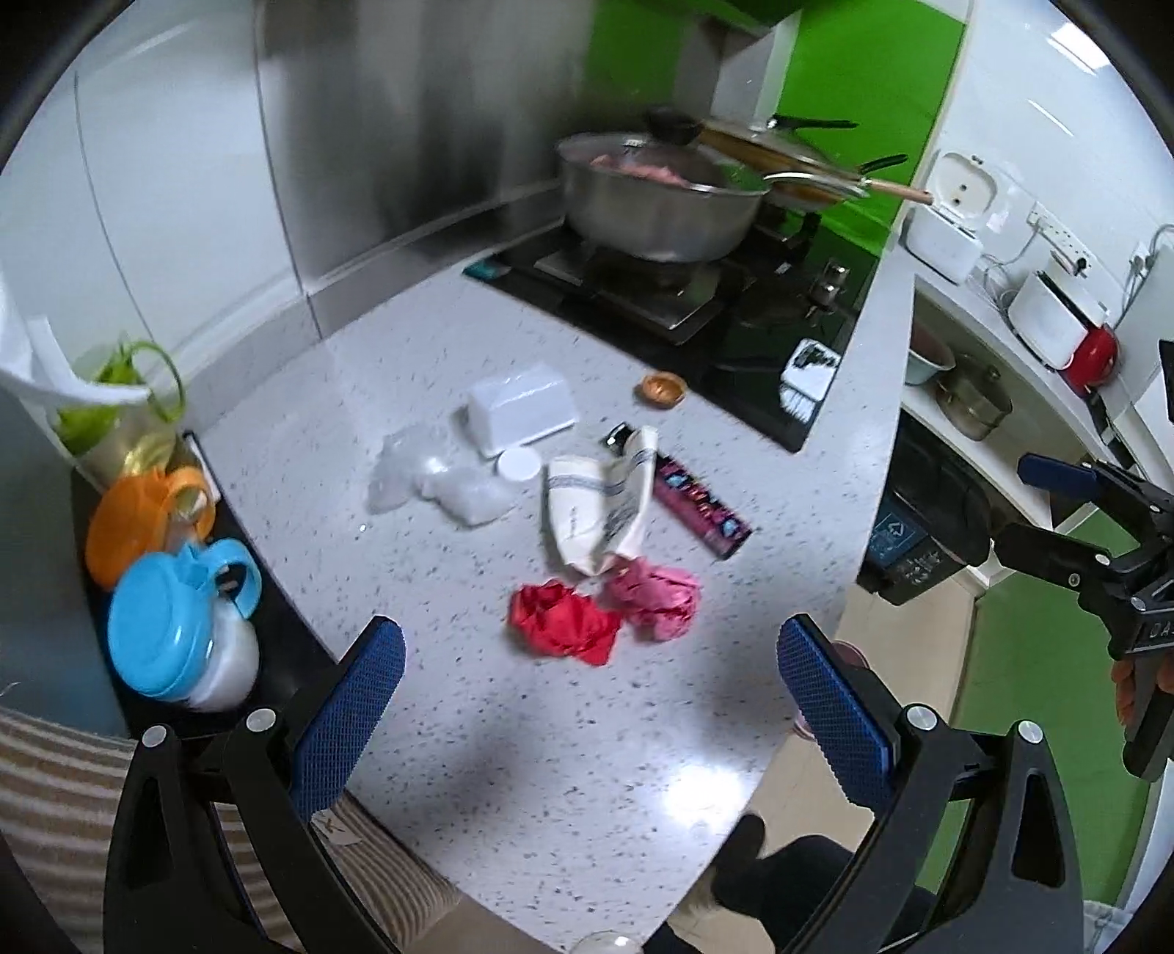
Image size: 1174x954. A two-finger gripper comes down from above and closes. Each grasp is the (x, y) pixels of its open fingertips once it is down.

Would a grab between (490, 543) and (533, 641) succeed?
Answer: No

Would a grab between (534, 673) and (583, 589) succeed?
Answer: Yes

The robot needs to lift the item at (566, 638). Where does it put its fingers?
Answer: [[544, 674], [579, 586]]

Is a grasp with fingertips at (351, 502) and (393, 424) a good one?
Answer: No

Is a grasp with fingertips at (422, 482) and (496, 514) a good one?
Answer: No

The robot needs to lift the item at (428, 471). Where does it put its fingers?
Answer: [[411, 514], [448, 434]]

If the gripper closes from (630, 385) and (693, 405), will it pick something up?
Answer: Yes

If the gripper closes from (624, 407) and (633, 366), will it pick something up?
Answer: No

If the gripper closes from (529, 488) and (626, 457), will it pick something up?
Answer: No

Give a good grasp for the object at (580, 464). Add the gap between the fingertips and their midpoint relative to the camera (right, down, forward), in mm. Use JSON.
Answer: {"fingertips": [[541, 522], [660, 475]], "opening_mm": 90, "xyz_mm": [9, 0, 295]}

